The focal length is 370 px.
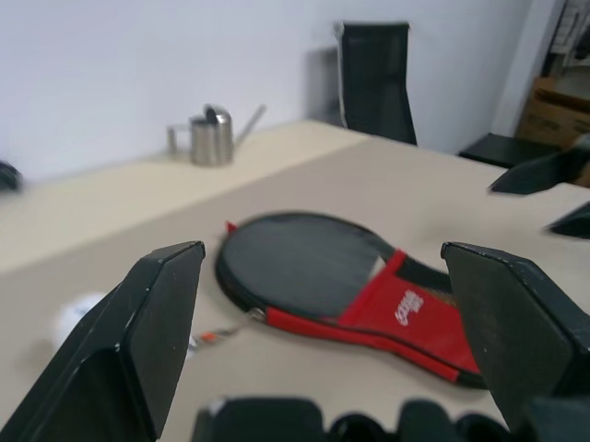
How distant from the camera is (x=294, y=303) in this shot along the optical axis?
0.305 m

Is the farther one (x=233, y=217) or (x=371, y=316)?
(x=233, y=217)

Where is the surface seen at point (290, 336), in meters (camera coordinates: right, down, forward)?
(-0.003, 0.089, 0.290)

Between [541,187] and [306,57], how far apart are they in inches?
27.07

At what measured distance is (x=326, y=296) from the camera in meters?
0.317

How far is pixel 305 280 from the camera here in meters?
0.335

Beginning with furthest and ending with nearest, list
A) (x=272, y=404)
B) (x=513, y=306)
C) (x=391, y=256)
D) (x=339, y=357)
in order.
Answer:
1. (x=391, y=256)
2. (x=339, y=357)
3. (x=513, y=306)
4. (x=272, y=404)

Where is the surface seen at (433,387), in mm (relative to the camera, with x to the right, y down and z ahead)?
(97, 114, 253)

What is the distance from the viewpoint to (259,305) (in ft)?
0.987

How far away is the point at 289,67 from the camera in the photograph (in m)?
0.828

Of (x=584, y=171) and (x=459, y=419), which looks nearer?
(x=459, y=419)

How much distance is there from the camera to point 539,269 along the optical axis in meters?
0.074

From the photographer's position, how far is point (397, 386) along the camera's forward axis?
0.829 ft

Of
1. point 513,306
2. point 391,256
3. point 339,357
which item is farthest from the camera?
point 391,256

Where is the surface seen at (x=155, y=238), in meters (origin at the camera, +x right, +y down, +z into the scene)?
(-0.155, 0.015, 0.407)

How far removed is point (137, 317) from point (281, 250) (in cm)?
31.5

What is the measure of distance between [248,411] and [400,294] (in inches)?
11.30

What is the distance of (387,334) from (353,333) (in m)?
0.026

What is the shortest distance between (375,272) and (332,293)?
0.058 meters

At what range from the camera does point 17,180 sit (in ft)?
1.618

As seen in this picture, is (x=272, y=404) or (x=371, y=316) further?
(x=371, y=316)

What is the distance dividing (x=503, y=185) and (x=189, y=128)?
496mm

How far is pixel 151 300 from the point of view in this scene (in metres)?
0.068
